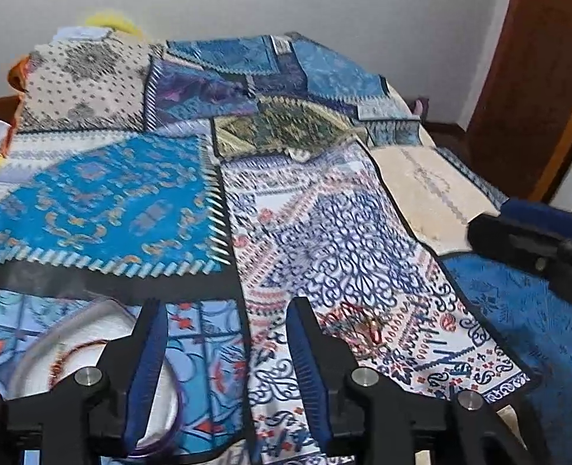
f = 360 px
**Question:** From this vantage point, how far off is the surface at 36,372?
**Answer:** Around 16.2 cm.

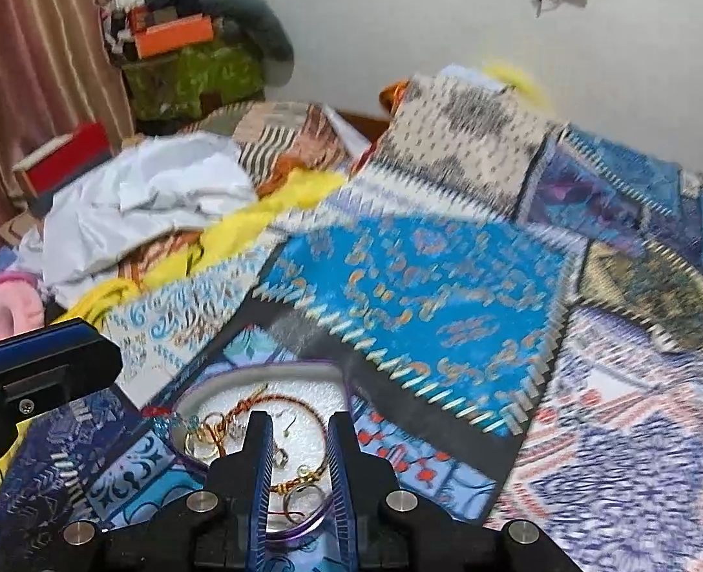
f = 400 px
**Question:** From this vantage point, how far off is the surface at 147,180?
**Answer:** Around 69.2 cm.

